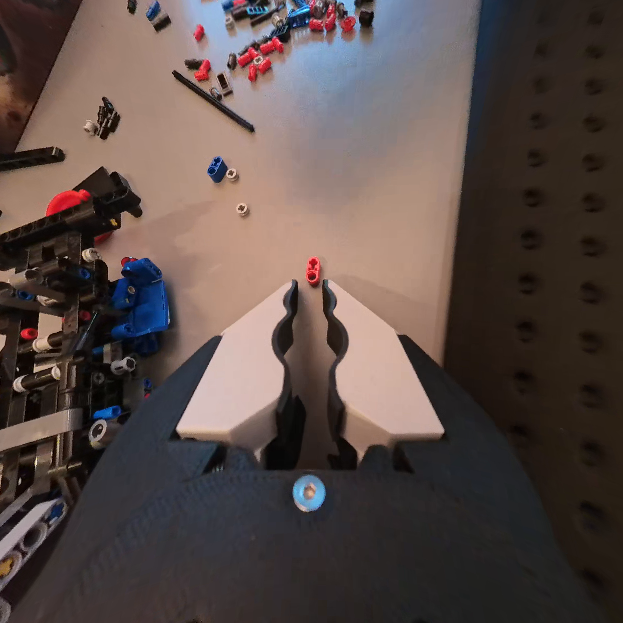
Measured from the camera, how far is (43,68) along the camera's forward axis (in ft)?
0.769

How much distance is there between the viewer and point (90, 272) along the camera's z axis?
0.407 ft

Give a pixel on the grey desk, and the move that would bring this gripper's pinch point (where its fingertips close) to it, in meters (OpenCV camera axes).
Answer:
[371, 202], offset (0.037, -0.052, 0.009)

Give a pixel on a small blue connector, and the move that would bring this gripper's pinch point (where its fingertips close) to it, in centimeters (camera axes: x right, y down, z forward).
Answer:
(215, 165), offset (-6.5, -8.3, 2.5)

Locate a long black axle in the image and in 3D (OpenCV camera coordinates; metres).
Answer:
(213, 101), at (-0.073, -0.156, 0.194)

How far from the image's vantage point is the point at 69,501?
9.4cm

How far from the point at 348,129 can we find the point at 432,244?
9.8cm

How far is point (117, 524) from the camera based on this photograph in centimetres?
4.8

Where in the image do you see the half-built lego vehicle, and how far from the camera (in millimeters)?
(67, 303), 124 millimeters

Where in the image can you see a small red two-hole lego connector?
[313,271]

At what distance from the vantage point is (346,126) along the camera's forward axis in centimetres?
17.5

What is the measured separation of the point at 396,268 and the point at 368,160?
0.075m

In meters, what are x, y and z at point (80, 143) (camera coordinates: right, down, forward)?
(-0.189, -0.137, 0.214)

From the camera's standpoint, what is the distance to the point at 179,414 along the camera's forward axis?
0.068 m

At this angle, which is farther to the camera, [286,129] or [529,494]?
[286,129]

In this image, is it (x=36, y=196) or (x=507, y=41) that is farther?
(x=36, y=196)

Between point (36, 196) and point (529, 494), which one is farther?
point (36, 196)

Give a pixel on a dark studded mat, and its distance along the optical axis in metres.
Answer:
[556, 269], 0.116 metres

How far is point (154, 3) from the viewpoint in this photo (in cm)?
22.7

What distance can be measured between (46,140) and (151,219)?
14.1 cm

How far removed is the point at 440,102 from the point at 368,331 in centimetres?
16.9

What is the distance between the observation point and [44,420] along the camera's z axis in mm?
98

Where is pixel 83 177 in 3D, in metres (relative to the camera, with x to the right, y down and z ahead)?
(-0.179, -0.106, 0.206)
